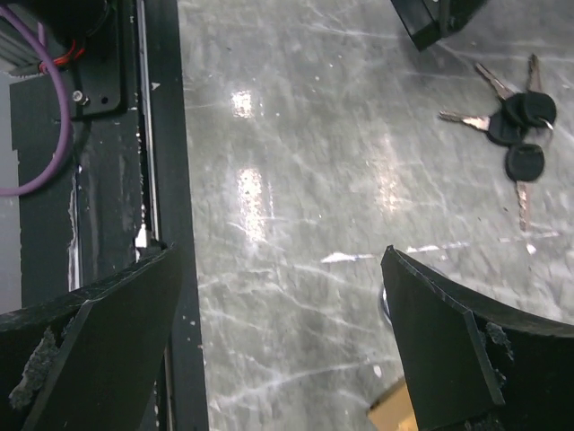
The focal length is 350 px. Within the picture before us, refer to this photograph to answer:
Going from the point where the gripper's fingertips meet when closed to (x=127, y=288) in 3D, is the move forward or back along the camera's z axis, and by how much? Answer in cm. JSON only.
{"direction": "back", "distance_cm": 4.8}

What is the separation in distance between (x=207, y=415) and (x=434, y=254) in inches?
8.44

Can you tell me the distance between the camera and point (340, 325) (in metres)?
0.266

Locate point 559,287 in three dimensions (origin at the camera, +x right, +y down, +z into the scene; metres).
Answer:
(0.189, 0.053, 0.248)

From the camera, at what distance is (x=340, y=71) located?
0.951 ft

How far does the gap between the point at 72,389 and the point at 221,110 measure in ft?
0.846

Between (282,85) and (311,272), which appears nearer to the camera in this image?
(311,272)

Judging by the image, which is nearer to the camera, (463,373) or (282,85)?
(463,373)

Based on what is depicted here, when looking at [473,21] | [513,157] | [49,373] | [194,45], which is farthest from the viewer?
[194,45]

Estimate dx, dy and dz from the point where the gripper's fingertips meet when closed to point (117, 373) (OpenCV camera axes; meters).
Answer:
(-0.043, 0.025, -0.053)

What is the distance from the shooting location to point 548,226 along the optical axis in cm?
25.3

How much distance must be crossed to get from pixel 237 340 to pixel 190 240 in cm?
9.0

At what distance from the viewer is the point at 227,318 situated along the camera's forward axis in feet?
0.916

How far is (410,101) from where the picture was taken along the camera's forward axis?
0.914ft

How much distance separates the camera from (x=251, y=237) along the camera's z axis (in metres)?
0.284

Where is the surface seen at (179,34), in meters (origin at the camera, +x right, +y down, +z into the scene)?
(-0.103, -0.162, 0.316)

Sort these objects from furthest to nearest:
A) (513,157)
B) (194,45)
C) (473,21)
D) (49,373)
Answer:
(194,45)
(473,21)
(513,157)
(49,373)

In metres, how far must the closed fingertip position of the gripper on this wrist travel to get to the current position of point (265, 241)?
0.134

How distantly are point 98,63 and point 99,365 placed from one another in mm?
311

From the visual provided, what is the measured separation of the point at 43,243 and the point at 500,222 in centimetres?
37.4

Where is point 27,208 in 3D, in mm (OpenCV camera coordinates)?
(-237, -4, 311)

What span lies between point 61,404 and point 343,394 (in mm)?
225

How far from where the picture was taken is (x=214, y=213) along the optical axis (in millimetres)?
291

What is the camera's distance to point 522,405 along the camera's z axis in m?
0.061

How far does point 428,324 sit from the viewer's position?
0.098 meters

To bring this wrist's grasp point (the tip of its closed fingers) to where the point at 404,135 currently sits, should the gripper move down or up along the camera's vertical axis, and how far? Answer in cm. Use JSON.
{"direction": "up", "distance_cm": 8.0}

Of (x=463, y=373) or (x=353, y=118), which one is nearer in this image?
(x=463, y=373)
